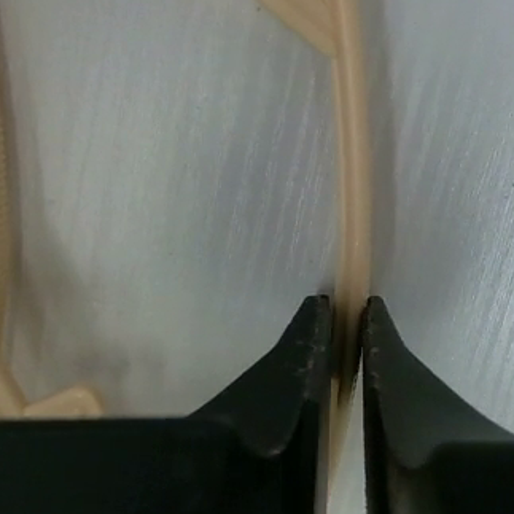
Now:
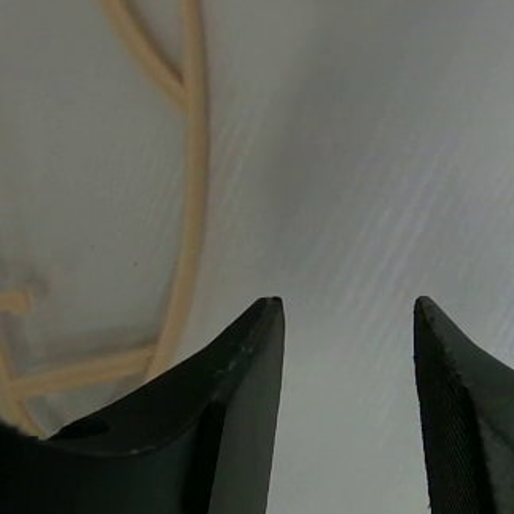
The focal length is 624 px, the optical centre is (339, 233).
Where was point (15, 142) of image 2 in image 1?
out of view
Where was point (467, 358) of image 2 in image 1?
on the gripper
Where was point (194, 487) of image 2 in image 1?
on the gripper
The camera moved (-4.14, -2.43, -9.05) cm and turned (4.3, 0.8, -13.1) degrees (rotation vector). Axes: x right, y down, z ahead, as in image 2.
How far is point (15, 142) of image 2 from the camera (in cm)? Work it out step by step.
Match in image 1: out of view, so can't triangulate
Estimated depth ≈ 23.3 cm
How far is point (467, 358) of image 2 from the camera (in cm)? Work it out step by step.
Match in image 1: it moves with the camera, so can't triangulate
Estimated depth ≈ 10.3 cm
